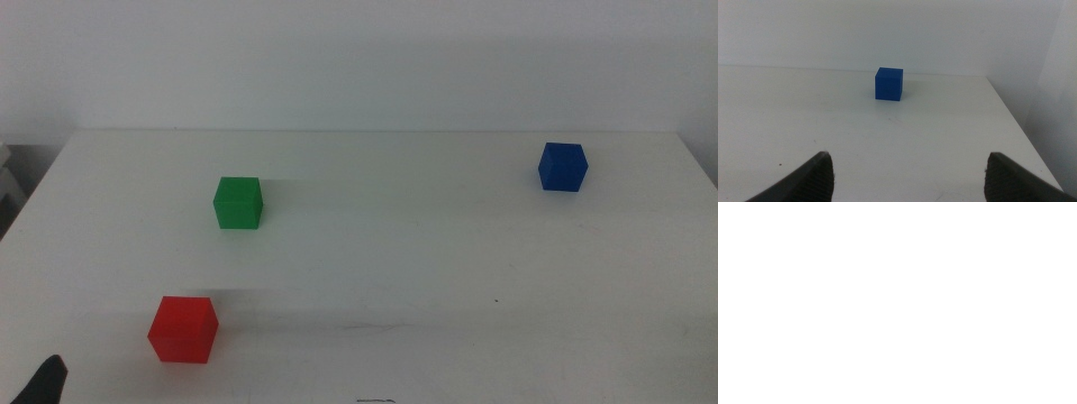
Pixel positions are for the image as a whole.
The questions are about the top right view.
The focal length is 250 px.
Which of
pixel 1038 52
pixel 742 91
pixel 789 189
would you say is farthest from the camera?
pixel 1038 52

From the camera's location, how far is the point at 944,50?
0.614 m

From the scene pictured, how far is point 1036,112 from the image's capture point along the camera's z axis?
0.647m

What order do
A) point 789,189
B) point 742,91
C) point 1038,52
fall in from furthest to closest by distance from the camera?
point 1038,52
point 742,91
point 789,189

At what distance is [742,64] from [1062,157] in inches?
30.61

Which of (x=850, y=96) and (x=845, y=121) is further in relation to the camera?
(x=850, y=96)

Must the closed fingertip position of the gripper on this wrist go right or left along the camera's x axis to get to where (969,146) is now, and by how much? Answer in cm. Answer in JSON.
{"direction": "right", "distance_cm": 10.6}

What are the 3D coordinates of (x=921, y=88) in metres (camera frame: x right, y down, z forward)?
(0.053, -0.027, 0.565)

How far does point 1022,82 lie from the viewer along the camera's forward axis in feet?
2.136

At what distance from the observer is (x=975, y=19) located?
57.9 centimetres

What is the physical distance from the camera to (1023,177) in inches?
3.55

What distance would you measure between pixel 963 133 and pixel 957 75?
0.243 meters

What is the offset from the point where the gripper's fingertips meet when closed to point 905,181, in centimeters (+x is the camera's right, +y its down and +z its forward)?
(0.3, 7.2, 20.6)

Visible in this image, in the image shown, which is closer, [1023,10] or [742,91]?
[742,91]

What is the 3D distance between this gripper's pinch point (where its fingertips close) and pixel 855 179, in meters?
0.226

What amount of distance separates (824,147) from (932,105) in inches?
8.92

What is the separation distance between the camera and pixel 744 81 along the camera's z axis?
555mm

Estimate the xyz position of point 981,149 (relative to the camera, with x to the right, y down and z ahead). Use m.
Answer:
(0.127, 0.075, 0.386)

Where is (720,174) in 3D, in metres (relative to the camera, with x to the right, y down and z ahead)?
(-0.226, 0.094, 0.322)

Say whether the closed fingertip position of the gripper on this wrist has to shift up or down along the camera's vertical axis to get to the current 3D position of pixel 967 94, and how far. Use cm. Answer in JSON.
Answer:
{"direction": "up", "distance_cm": 4.4}

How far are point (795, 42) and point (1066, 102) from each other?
0.621m

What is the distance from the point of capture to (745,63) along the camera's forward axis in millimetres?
642

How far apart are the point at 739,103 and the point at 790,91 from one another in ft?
0.302

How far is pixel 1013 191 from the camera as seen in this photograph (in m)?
0.094

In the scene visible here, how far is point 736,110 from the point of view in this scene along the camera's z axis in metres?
0.452

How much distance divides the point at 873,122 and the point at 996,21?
14.69 inches
